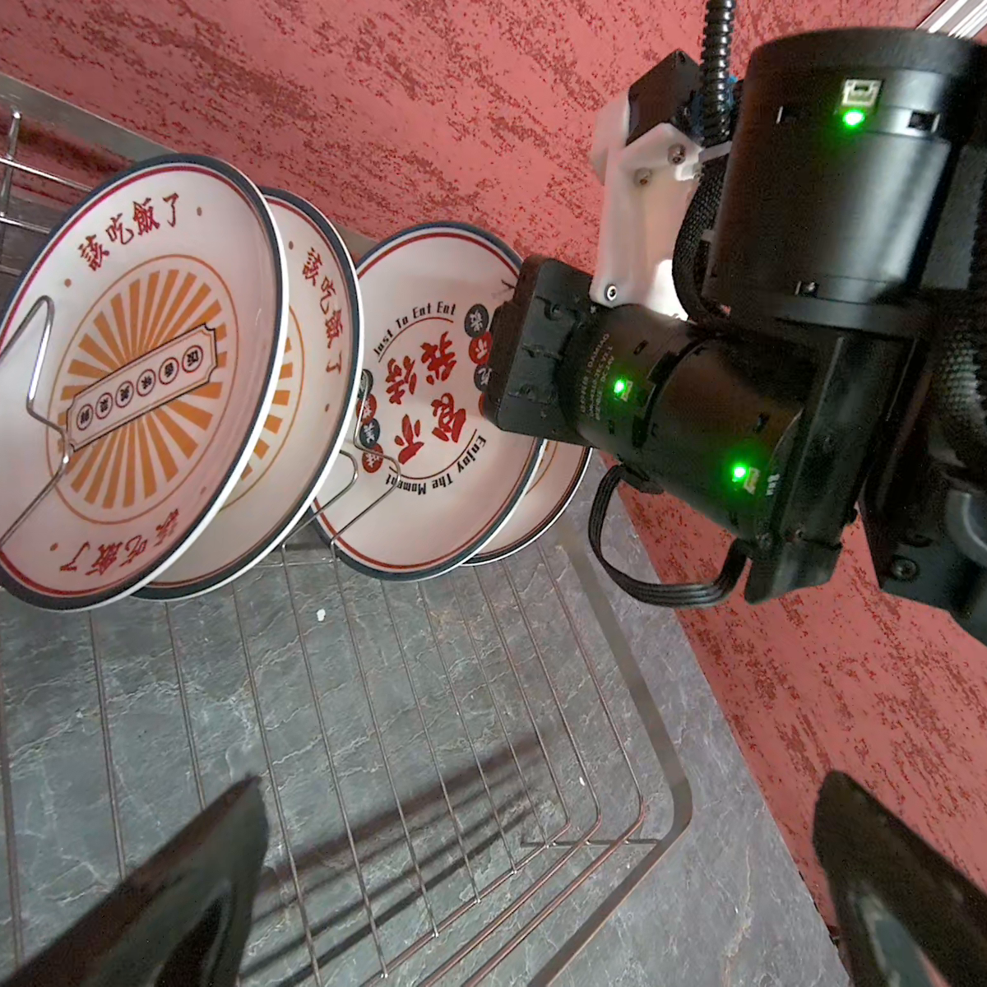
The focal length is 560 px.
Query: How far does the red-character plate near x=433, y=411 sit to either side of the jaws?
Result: left 64 millimeters
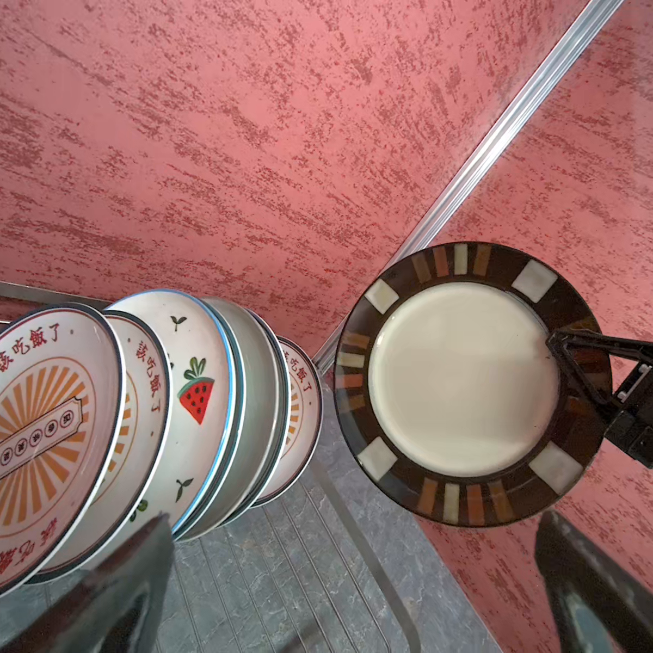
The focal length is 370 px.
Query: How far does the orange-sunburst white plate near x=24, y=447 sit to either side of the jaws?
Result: left 226 millimeters
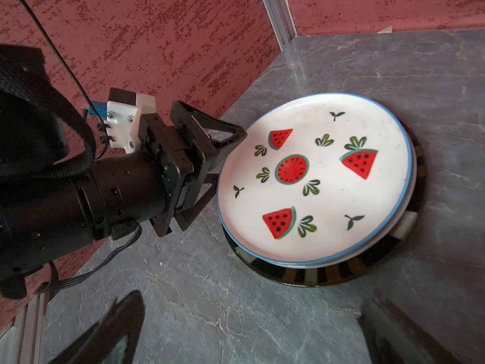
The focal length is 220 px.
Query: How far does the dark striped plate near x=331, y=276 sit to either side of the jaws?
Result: right 67 millimeters
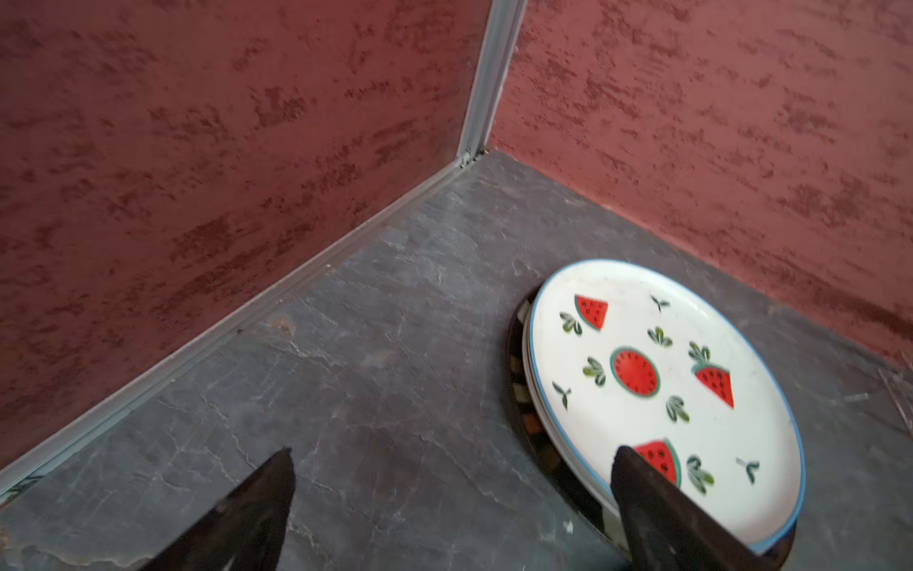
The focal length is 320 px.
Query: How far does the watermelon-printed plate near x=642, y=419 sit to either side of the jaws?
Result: right 136 millimeters
